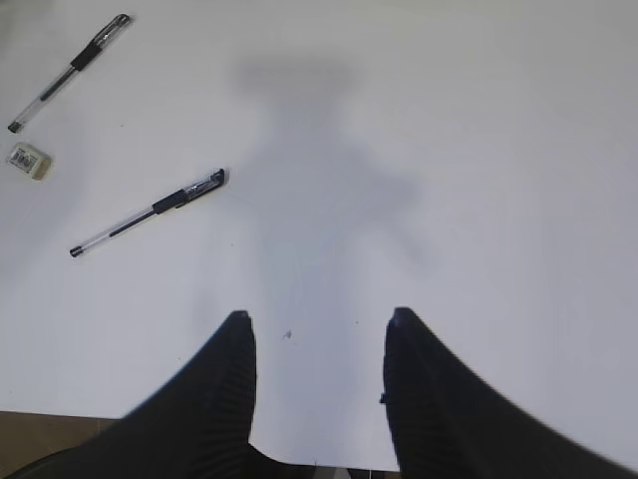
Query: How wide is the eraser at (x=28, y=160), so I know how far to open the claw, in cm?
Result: 2.4 cm
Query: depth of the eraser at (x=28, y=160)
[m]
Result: 0.441 m
